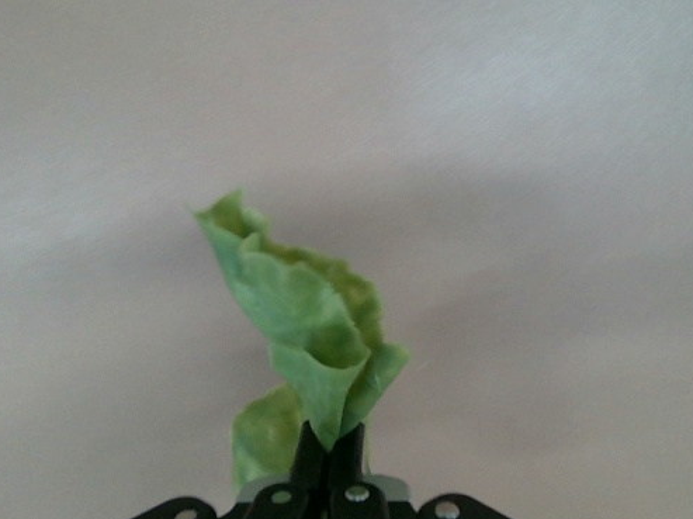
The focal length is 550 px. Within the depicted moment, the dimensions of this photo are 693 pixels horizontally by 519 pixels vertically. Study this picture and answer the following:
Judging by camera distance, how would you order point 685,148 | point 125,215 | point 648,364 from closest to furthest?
point 685,148, point 648,364, point 125,215

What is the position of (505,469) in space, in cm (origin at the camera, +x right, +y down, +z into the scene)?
(7.8, 10.3, 26.4)

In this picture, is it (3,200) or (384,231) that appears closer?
(384,231)

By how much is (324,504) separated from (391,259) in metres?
0.14

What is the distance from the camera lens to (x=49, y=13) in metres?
0.25

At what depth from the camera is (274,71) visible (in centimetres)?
24.2

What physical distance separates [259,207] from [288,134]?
0.120 ft

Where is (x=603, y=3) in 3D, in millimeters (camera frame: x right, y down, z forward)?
(106, -106, 217)

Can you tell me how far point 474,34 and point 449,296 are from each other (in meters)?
0.12

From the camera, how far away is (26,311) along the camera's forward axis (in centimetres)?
28.6

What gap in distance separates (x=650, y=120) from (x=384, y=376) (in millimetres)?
169

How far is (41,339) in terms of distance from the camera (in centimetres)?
28.8

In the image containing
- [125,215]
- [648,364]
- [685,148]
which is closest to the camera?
[685,148]

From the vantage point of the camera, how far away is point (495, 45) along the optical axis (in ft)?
0.74

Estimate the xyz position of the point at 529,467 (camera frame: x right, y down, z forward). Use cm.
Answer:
(8.9, 10.2, 26.3)

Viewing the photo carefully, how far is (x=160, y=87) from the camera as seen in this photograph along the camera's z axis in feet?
0.83

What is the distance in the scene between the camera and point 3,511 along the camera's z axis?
0.31 m

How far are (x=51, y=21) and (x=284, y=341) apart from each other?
0.21 meters

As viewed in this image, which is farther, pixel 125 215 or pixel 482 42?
pixel 125 215

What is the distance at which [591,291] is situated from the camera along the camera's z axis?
0.791ft

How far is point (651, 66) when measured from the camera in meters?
0.22

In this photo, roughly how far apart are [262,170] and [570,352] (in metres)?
0.17

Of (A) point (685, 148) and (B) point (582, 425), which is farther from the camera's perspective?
(B) point (582, 425)
